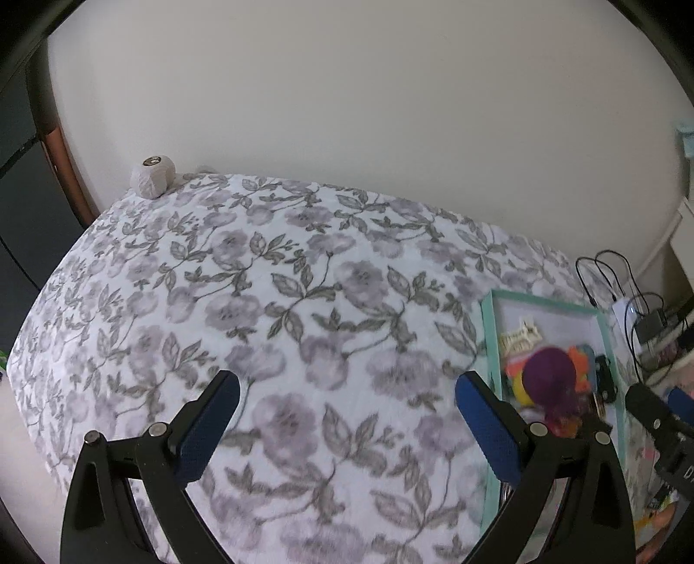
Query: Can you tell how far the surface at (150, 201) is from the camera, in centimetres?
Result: The camera is 47.2 centimetres from the surface at (150, 201).
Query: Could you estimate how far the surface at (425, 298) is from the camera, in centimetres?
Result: That's 32.1 centimetres.
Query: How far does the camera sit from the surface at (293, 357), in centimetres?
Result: Looks like 27.7 centimetres.
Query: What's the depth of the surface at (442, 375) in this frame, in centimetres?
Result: Looks like 26.6 centimetres.
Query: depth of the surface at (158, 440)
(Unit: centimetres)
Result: The depth is 5.7 centimetres.
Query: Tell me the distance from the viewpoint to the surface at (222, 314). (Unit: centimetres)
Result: The depth is 30.5 centimetres.
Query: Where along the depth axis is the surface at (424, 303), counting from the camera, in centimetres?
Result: Looks like 31.8 centimetres.
